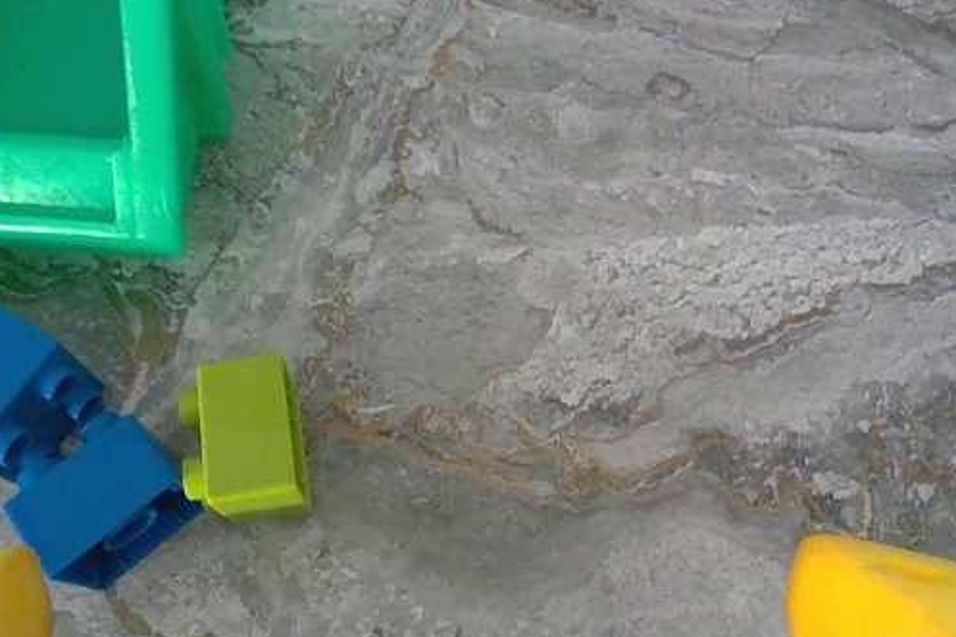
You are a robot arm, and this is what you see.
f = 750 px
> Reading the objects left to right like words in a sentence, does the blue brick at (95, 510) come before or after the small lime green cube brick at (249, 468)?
Before.
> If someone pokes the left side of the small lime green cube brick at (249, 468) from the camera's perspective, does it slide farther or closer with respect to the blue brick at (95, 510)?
Farther.
